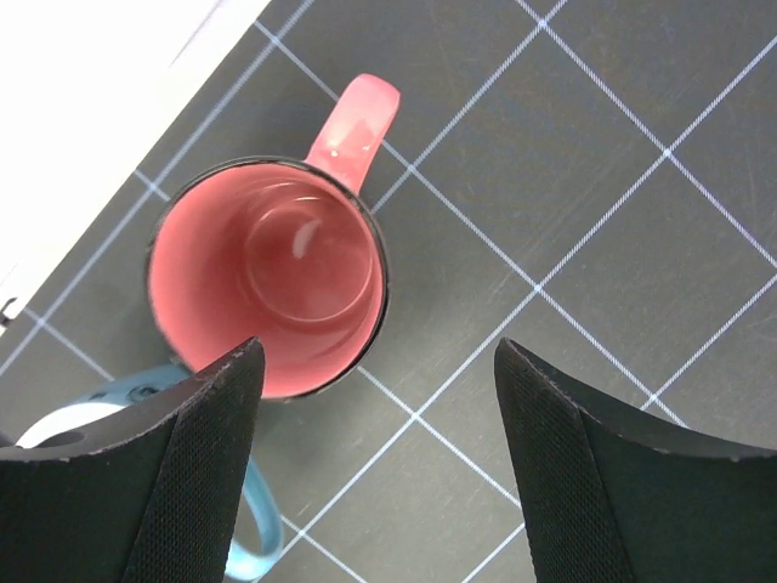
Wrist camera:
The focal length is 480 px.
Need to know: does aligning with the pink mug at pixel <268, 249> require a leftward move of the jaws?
Yes

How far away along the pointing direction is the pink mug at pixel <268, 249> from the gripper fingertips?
116 millimetres

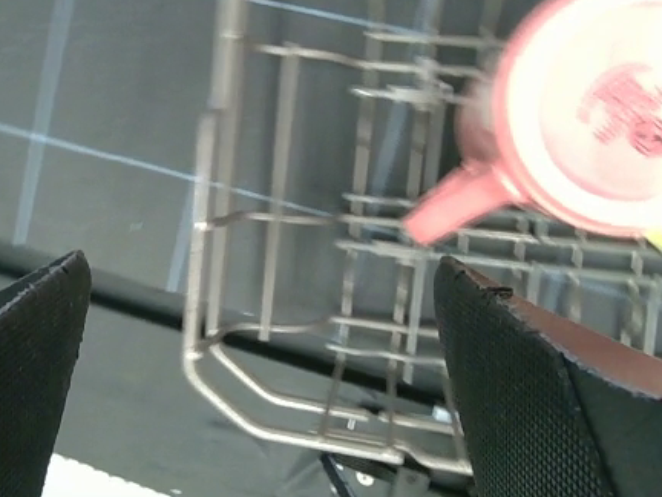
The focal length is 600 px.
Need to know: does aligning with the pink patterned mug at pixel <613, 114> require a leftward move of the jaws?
No

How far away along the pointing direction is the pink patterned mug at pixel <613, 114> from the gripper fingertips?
61 millimetres

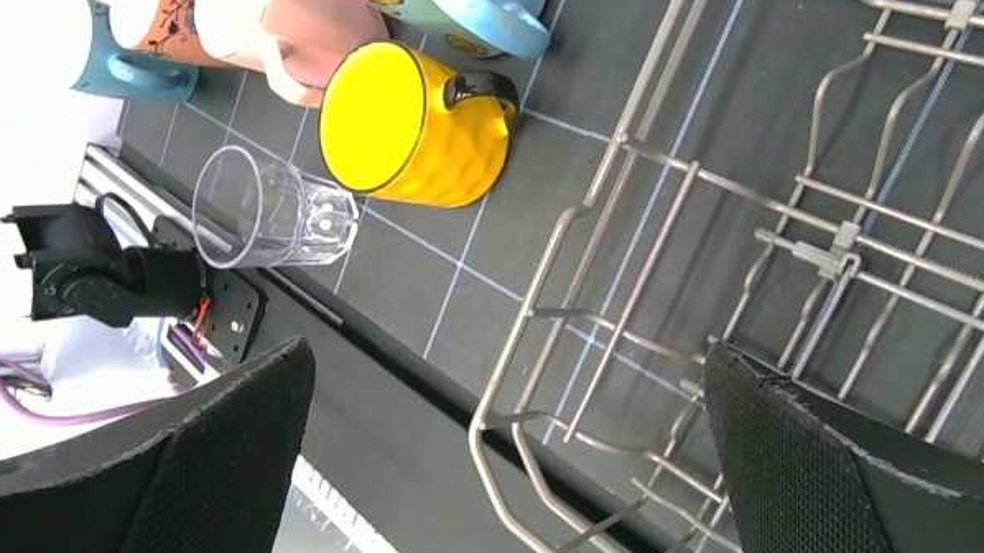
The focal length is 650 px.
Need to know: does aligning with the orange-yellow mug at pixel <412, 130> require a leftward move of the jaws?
Yes

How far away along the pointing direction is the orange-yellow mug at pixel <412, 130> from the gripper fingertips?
195 millimetres

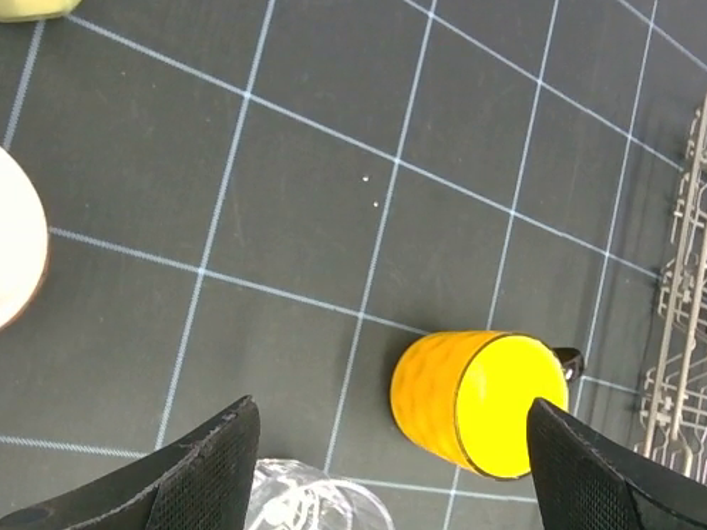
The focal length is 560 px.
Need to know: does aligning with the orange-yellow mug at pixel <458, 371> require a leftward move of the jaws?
No

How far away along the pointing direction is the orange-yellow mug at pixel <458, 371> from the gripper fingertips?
106 millimetres

